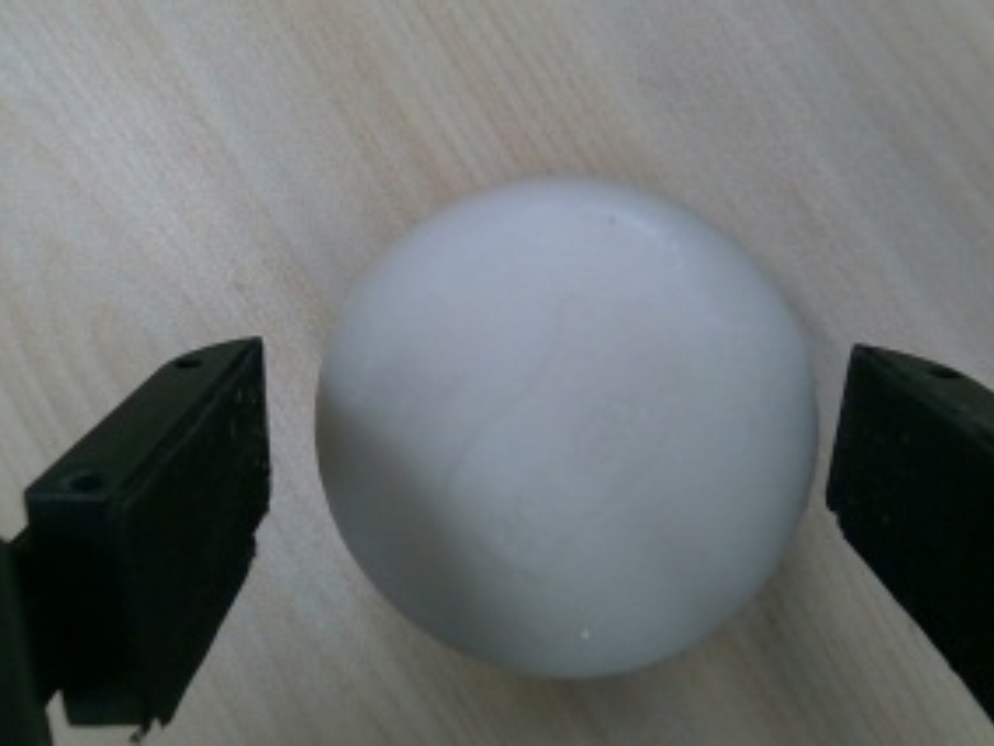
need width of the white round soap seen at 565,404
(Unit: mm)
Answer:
63 mm
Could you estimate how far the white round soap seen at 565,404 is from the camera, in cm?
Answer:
It's roughly 9.3 cm from the lens.
